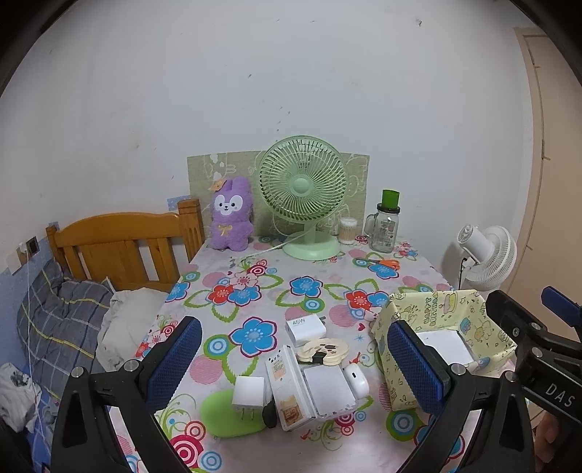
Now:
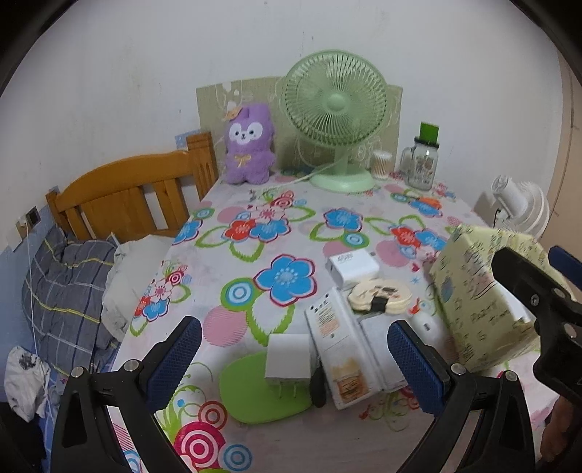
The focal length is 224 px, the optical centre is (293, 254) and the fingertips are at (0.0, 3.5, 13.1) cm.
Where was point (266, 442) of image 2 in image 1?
[232, 451]
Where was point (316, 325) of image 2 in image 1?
[271, 371]
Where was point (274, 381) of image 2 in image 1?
[238, 408]
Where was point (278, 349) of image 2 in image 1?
[242, 386]
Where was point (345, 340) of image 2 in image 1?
[288, 382]
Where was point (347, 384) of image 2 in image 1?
[289, 412]
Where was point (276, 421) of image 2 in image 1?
[240, 436]
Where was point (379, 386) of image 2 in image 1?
[311, 414]
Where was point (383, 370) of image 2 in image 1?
[315, 404]
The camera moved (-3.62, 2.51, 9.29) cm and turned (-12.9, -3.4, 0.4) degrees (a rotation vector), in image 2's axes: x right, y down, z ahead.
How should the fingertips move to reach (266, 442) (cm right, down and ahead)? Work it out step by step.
Same point in image 1: (232, 451)
Lens distortion: too large to triangulate
Depth ~ 14.6 cm
Right of the camera ~ -2.4 cm
Down from the camera ~ 16.7 cm
From the fingertips = (right, down, depth) - fingertips = (-2.4, 16.7, 14.6) - (0.0, 3.5, 13.1) = (-2.4, 13.2, 1.5) cm
Between the fingers? no
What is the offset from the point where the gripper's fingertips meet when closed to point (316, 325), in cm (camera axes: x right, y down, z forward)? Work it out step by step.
Same point in image 1: (271, 371)
Lens distortion: too large to triangulate
Depth ~ 22.5 cm
Right of the camera ~ 2.4 cm
Down from the camera ~ 7.4 cm
From the fingertips = (right, down, depth) - fingertips = (2.4, 7.4, 22.5) - (0.0, 3.5, 13.1) = (2.4, 3.9, 9.4) cm
Between the fingers? no
